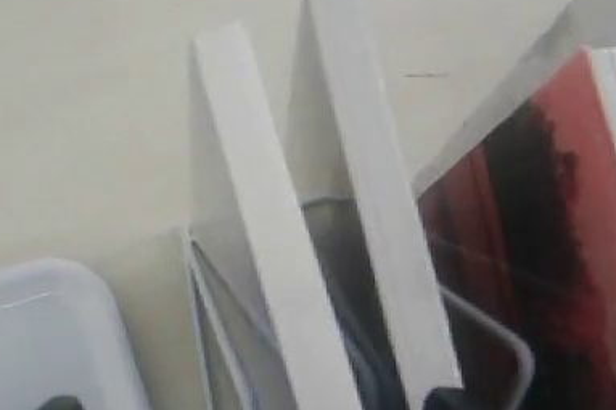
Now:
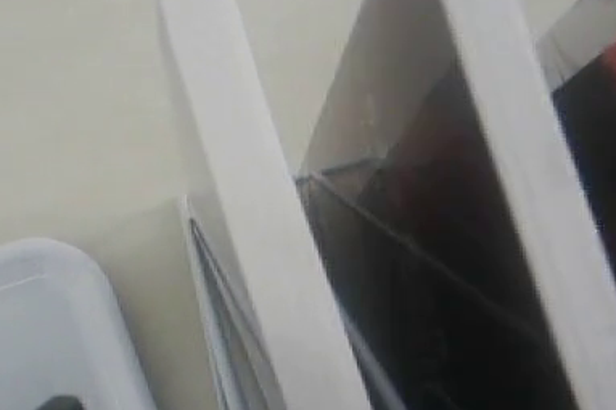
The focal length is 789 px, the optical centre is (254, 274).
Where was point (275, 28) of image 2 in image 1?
[269, 80]
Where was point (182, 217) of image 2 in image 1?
[183, 243]
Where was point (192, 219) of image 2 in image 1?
[194, 243]
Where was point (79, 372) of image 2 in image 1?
[83, 381]
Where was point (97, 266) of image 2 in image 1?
[102, 285]
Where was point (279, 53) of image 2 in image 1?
[271, 103]
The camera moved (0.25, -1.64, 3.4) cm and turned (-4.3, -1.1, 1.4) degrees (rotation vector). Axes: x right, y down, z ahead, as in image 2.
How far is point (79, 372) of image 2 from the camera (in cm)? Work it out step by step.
Match in image 1: (83, 381)
Lens distortion: small
Without the rotation = (83, 381) rotated by (4.3, 1.1, -1.4) degrees = (102, 325)
Parallax in y = 325 - 372 = -47 px
Pixels from centre = 325 - 274 = 51 px
Depth = (focal length · move down - pixels from centre · move ahead) / parallax = (789 · (-1.64) - 51 · 3.4) / (-47) = (-1293.96 - 173.4) / (-47) = -1467.36 / (-47) = 31.2 cm
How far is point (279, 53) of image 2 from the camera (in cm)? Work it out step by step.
Match in image 1: (271, 103)
Lens distortion: small
Without the rotation = (271, 103) rotated by (4.3, 1.1, -1.4) degrees = (282, 39)
Parallax in y = 39 - 53 = -14 px
Pixels from centre = 39 - 274 = -235 px
Depth = (focal length · move down - pixels from centre · move ahead) / parallax = (789 · (-1.64) - (-235) · 3.4) / (-14) = (-1293.96 - (-799)) / (-14) = -494.96 / (-14) = 35.4 cm
